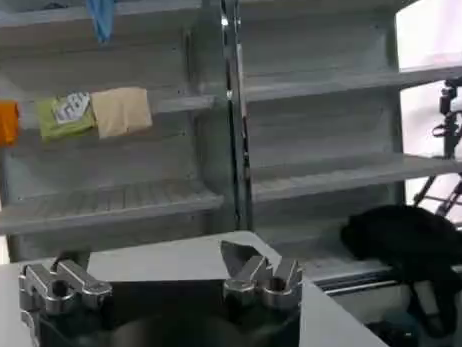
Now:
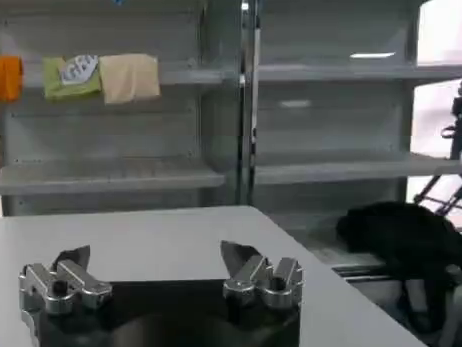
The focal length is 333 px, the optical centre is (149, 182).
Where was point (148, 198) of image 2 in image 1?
[151, 223]
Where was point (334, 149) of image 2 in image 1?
[329, 158]
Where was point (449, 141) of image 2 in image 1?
[441, 139]
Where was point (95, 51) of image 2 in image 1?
[87, 87]
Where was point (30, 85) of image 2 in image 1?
[27, 127]
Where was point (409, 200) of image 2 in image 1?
[409, 201]
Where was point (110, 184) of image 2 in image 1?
[112, 215]
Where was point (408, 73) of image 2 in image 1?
[391, 80]
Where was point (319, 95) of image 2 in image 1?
[308, 107]
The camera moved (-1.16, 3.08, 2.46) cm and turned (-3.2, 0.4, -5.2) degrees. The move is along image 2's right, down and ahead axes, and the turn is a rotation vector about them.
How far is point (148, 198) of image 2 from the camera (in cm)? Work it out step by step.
In image 1: (151, 223)
Lens distortion: small
With the camera's turn undone = (151, 223) rotated by (3.2, -0.4, 5.2) degrees = (146, 204)
Parallax in y = 204 - 198 = 6 px, too small to triangulate
Depth by eye ≈ 153.6 cm
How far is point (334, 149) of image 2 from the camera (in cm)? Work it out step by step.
In image 1: (329, 158)
Lens distortion: small
With the camera's turn undone = (329, 158) rotated by (3.2, -0.4, 5.2) degrees = (329, 156)
Parallax in y = 156 - 149 = 7 px, too small to triangulate
Depth by eye ≈ 157.8 cm
